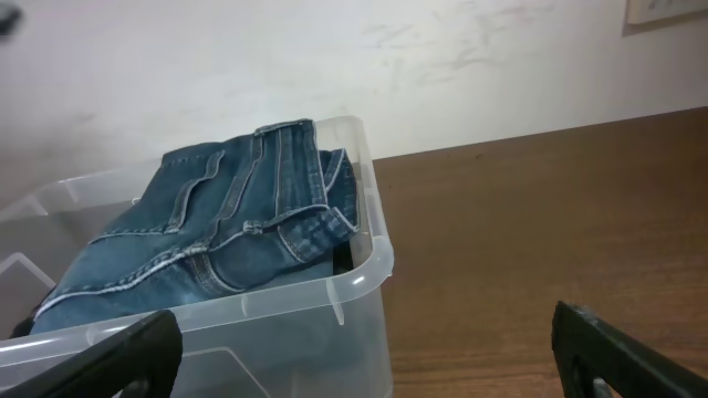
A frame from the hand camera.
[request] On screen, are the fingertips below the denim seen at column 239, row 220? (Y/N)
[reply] Y
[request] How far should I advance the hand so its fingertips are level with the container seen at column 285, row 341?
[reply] about 0.092 metres
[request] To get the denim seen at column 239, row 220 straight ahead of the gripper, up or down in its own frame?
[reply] down
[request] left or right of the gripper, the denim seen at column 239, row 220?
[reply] left
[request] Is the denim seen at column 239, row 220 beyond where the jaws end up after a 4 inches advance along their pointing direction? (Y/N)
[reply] Y
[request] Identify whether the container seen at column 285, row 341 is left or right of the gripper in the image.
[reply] left
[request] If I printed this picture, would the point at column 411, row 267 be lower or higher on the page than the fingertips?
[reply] higher
